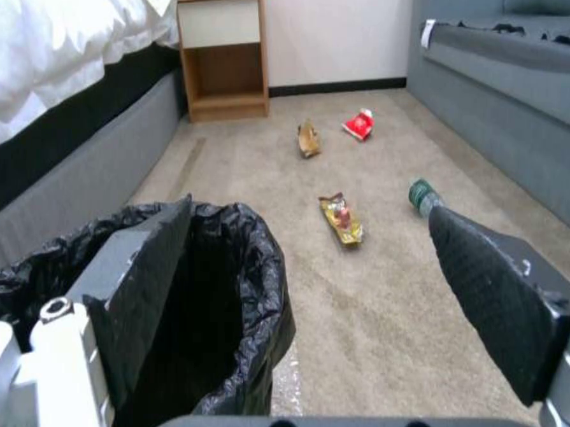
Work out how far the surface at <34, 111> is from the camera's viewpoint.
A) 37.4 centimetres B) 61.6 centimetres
B) 61.6 centimetres

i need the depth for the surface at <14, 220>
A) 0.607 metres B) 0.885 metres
A) 0.607 metres

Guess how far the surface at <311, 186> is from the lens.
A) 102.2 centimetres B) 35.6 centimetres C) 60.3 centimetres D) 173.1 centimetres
A) 102.2 centimetres

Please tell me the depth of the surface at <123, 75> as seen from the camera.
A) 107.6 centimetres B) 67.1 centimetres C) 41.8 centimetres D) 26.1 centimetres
A) 107.6 centimetres

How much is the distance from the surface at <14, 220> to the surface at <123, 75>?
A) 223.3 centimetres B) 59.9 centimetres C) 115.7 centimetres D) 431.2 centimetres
B) 59.9 centimetres

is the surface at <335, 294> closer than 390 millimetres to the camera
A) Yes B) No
B) No

